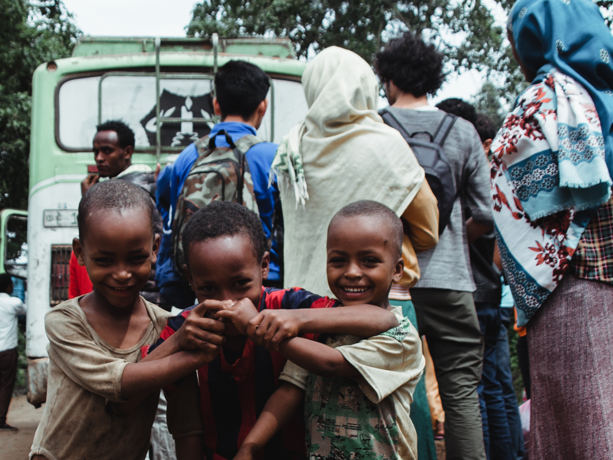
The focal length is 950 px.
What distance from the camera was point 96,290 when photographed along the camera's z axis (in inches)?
99.9

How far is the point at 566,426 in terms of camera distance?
132 inches

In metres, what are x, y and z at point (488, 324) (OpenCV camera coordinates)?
(1.09, 0.57, 5.79)

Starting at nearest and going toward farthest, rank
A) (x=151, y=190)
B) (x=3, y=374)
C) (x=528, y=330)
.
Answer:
(x=528, y=330) < (x=151, y=190) < (x=3, y=374)

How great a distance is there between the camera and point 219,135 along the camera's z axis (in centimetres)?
412

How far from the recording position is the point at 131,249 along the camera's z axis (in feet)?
7.91

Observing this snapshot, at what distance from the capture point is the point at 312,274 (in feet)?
12.0

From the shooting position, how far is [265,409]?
2335 millimetres

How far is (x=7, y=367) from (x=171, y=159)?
15.0ft

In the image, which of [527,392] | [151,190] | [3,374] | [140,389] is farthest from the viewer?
[3,374]

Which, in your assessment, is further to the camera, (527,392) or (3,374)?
(3,374)

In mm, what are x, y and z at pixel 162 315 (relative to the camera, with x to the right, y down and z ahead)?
(-400, 236, 2599)

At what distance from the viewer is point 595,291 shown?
134 inches

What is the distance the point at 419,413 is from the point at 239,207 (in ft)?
4.67

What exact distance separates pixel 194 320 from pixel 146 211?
0.37 m

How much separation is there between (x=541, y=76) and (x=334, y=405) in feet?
5.62

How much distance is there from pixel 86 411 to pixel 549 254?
5.89ft

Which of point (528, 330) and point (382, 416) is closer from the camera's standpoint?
point (382, 416)

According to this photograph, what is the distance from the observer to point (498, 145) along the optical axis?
358 centimetres

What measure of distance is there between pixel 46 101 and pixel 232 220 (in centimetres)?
627

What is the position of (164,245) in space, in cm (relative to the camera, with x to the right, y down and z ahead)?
(-64, 7, 427)

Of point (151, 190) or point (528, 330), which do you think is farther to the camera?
point (151, 190)

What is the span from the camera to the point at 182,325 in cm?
230
